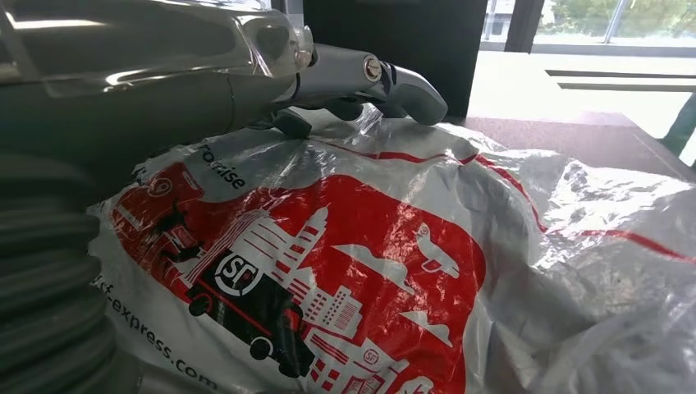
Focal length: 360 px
The distance from the camera to the point at <331, 37> comes out to 31.2cm.
The distance from the camera to the point at <318, 22> comes out to 30.6cm.
Going straight from the point at <318, 22> to the point at <331, 37> covers 1.6cm.
